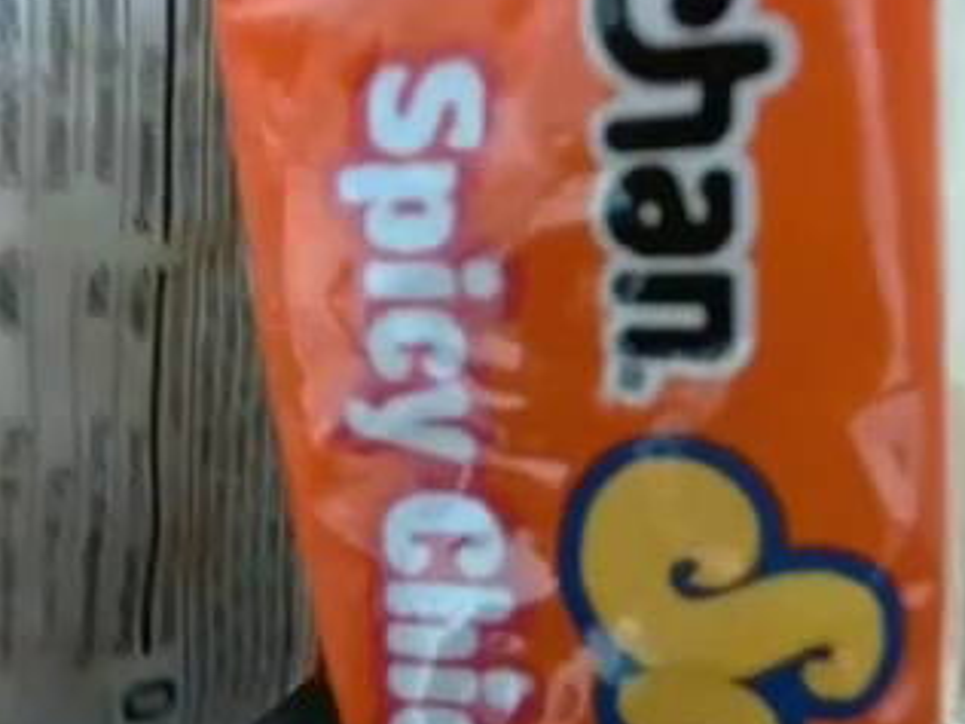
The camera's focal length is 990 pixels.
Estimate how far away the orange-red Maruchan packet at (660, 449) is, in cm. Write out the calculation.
True size: about 3.6 cm
Edges: (288, 457), (941, 444)
Apparent size = sqrt((941 - 288)^2 + (457 - 444)^2) = 653 px
Depth = focal length * true size / apparent size = 990 * 3.6 / 653 = 5.5 cm
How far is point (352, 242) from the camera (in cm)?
5.5
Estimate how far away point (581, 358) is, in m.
0.053
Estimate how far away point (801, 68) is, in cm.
4.8
